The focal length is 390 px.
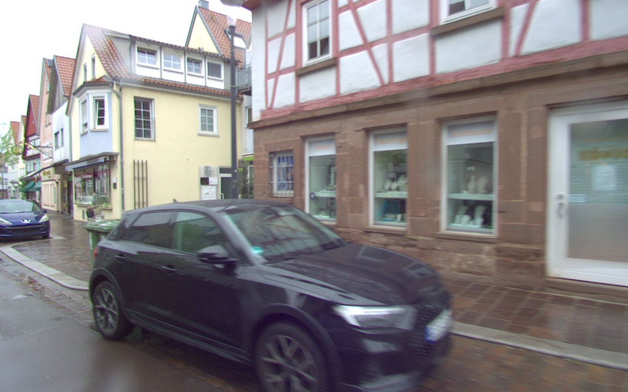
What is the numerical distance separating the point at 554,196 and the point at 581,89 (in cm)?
132

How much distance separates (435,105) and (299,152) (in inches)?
116

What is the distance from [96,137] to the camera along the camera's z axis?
1712 cm

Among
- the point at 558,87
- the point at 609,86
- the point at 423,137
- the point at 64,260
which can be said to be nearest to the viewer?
the point at 609,86

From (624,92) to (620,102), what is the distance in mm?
138

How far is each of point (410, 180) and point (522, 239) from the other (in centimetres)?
190

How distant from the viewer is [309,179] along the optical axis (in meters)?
8.22

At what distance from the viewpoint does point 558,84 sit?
513cm

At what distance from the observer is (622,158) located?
5.06m

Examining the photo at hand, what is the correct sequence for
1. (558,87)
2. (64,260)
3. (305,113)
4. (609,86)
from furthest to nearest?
(64,260) > (305,113) > (558,87) > (609,86)

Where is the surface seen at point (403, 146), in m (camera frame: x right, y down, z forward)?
(1.53, -0.83, 6.81)

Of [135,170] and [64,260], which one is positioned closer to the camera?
[64,260]

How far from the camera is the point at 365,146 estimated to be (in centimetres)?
714

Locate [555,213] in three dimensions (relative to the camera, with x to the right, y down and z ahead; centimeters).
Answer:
(316, 22, 533)

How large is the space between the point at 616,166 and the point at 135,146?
1690 centimetres

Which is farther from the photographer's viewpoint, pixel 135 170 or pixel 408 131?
pixel 135 170

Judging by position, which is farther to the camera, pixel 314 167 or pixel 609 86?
pixel 314 167

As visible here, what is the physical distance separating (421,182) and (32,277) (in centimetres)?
781

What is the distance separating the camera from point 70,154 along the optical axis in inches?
955

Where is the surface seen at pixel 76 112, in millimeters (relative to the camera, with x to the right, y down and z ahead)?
(-14080, -4835, 22341)

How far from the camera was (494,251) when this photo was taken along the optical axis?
5.69 m

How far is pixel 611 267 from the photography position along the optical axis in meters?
4.97

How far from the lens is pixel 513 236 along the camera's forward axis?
5564 mm
